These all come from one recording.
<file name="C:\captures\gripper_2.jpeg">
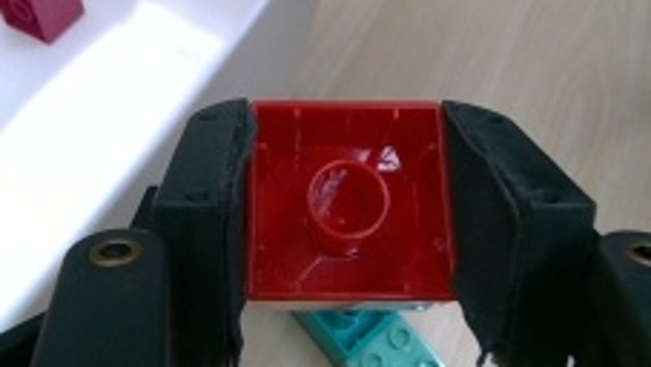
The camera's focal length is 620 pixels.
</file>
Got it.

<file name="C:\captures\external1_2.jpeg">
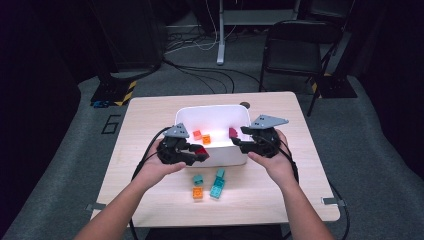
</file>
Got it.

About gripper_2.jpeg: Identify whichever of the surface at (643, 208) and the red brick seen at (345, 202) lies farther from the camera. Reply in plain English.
I'd go with the surface at (643, 208).

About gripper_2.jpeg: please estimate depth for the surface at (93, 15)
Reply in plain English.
It's 328 mm away.

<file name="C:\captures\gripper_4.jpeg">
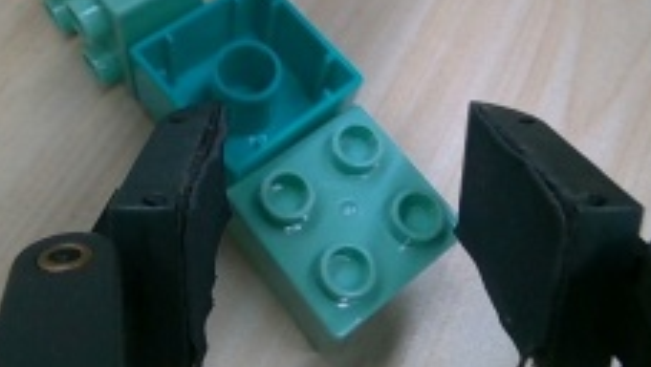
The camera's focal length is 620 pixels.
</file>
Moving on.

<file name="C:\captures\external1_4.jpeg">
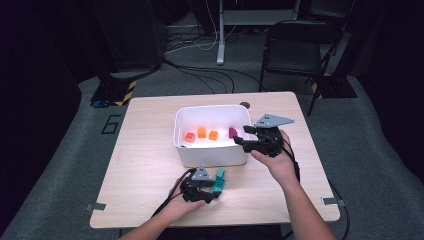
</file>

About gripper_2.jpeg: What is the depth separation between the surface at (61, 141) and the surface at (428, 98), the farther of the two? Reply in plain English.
Roughly 66 mm.

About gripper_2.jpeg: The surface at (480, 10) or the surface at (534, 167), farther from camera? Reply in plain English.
the surface at (480, 10)

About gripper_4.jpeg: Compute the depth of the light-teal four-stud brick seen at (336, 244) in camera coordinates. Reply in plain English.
Depth: 105 mm.

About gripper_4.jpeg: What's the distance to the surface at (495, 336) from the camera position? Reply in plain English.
Approximately 127 mm.

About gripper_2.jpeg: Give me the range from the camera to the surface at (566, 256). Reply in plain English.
I'd estimate 69 mm.

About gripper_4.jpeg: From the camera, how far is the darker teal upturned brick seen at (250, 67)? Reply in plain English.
That's 120 mm.

